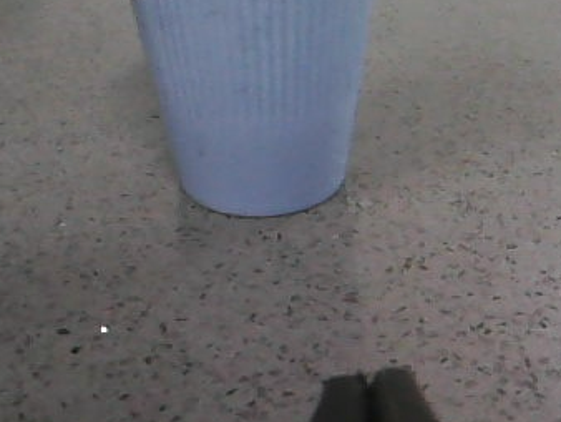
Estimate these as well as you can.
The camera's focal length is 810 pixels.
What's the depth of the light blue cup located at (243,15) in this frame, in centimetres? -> 21 cm
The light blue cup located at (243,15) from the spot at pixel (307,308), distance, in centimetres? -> 8 cm
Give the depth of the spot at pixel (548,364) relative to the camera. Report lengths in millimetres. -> 197 mm
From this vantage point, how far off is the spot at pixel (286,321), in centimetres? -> 22 cm
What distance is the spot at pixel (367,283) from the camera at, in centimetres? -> 23 cm
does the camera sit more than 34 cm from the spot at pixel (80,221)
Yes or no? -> no
